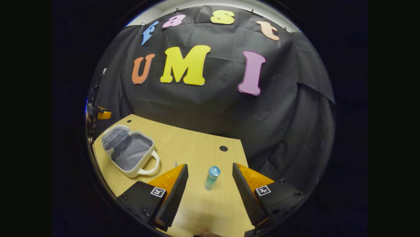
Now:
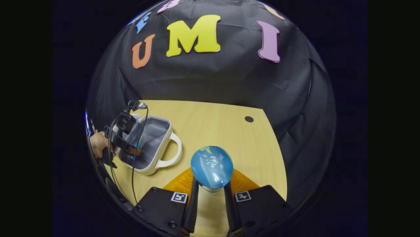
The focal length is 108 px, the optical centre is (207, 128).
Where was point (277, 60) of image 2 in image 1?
[257, 92]
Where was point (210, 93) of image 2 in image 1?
[192, 122]
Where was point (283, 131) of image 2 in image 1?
[263, 159]
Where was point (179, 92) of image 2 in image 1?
[165, 117]
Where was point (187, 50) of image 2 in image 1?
[177, 80]
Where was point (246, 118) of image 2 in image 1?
[221, 147]
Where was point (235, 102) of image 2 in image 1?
[214, 132]
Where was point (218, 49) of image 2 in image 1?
[202, 83]
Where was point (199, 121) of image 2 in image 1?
[177, 146]
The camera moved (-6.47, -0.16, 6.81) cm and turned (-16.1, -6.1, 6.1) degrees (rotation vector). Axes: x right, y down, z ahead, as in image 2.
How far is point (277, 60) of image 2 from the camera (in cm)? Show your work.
Same point in image 1: (257, 92)
Lens distortion: too large to triangulate
Depth by eye ≈ 40.7 cm
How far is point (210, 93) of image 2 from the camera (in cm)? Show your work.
Same point in image 1: (192, 122)
Lens distortion: too large to triangulate
Depth by eye ≈ 68.8 cm
